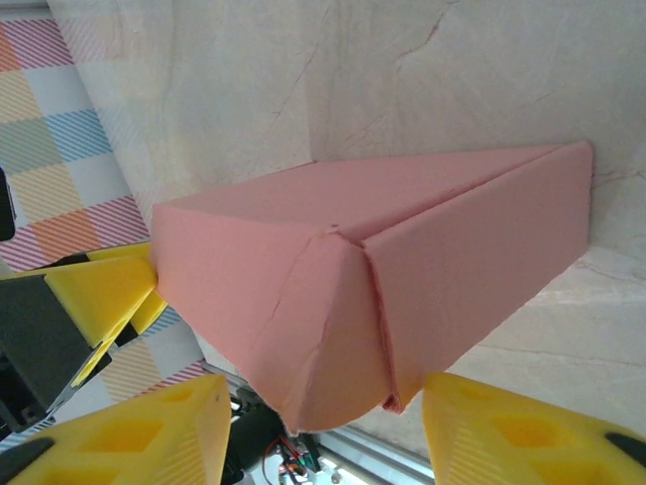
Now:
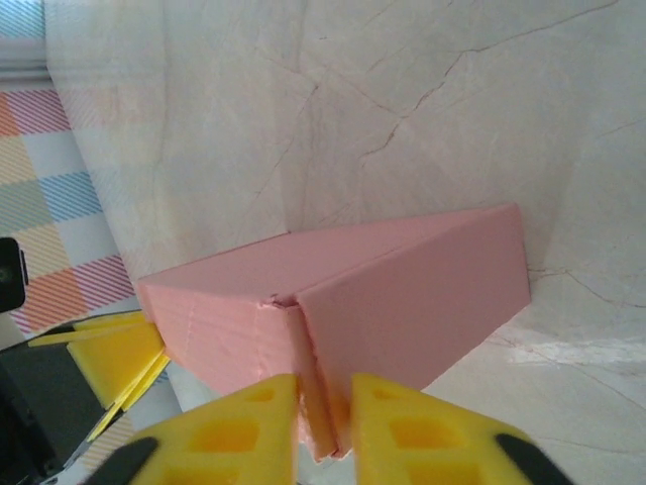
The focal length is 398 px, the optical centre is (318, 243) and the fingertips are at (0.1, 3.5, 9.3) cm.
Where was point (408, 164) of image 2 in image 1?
[453, 61]
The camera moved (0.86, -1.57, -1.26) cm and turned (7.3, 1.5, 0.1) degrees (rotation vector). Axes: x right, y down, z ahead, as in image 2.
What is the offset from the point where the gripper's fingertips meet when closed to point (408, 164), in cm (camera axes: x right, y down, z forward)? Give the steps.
Same point in image 1: (453, 61)
Lens distortion: small
Corrected for the turn = (453, 61) rotated by (-7.3, -1.5, -0.1) degrees = (435, 120)
Disparity in y = 120 - 164 = -44 px
Pixels from centre = 120 - 243 = -123 px
Depth = (focal length · move down - pixels from centre · move ahead) / disparity = (398 · (-1.57) - (-123) · (-1.26)) / (-44) = (-624.86 - 154.98) / (-44) = -779.84 / (-44) = 17.7 cm
Right of the camera = (x - centre x) · depth / focal length = (408 - 318) · 17.7 / 398 = 4.0 cm
Down from the camera = (y - centre y) · depth / focal length = (164 - 243) · 17.7 / 398 = -3.5 cm
Offset = (right, down, depth) - fingertips = (4.0, -3.5, 17.7) - (0.1, 3.5, 9.3) = (3.9, -7.0, 8.4) cm
Between the fingers? no
